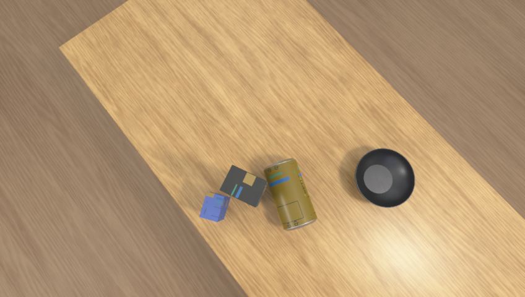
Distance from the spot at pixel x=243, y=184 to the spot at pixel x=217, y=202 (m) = 0.128
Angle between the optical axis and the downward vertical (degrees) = 11
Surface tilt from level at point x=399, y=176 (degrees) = 38
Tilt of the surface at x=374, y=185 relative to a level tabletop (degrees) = 0
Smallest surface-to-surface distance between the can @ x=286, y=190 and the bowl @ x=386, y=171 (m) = 0.092
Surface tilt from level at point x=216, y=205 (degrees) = 0
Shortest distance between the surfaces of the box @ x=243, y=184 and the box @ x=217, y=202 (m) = 0.010
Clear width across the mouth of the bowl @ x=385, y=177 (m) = 0.111
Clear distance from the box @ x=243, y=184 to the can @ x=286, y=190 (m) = 0.006
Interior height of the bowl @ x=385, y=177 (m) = 0.032
